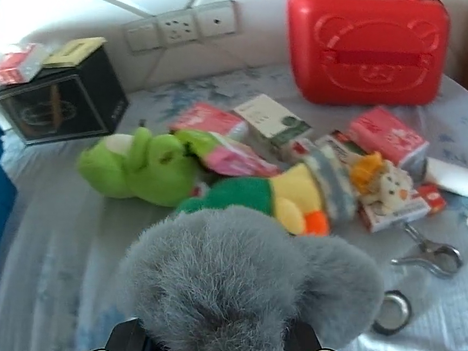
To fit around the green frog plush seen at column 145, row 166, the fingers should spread ten centimetres.
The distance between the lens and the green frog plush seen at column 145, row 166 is forty-five centimetres.
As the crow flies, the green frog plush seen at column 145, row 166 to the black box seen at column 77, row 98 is twenty-six centimetres.
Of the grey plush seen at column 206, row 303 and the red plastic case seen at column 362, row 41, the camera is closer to the grey plush.
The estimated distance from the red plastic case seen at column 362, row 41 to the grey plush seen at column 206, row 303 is fifty-two centimetres.
